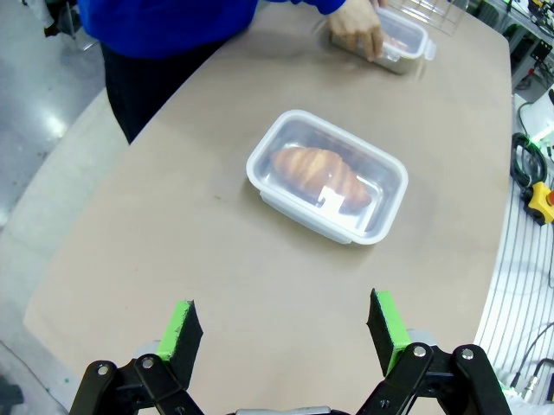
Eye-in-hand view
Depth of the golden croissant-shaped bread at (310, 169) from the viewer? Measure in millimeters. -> Roughly 406 millimeters from the viewpoint.
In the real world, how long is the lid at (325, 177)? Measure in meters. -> I'd put the lid at (325, 177) at 0.195 meters.
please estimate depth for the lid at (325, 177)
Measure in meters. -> 0.403 meters.
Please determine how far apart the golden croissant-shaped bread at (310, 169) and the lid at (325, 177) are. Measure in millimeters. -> Just about 23 millimeters.
